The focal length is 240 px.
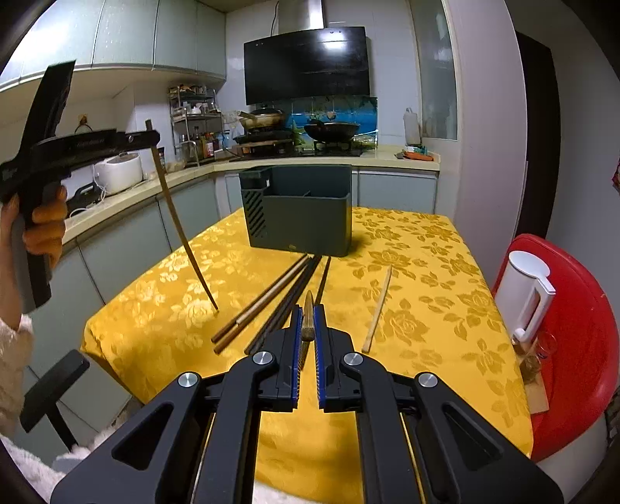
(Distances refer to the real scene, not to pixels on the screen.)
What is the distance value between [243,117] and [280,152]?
0.30 m

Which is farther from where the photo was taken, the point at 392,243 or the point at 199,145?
the point at 199,145

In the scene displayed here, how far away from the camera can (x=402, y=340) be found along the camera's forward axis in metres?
0.26

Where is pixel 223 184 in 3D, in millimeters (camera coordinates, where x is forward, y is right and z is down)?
(1264, -478, -402)

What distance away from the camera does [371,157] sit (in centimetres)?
107.3

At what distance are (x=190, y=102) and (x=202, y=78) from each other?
0.21 meters

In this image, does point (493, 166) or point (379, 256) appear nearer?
point (379, 256)

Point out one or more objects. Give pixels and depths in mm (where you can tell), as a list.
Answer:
- table [426,271]: 383 mm
- red chair [573,349]
- white kettle [525,295]
- dark green utensil holder [306,209]: 421 mm

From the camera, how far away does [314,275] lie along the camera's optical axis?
15.62 inches

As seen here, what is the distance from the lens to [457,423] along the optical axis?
0.04 m

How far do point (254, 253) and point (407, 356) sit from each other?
35.0 centimetres

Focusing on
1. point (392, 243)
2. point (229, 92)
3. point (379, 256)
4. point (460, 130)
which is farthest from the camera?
point (229, 92)

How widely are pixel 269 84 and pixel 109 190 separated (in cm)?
118.9

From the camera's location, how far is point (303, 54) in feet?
3.72

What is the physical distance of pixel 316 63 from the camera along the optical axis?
1158 millimetres

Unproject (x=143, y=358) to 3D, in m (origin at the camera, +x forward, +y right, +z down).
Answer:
(0.237, -0.217, 0.136)

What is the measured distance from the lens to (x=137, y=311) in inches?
12.57

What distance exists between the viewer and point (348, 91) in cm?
121.5
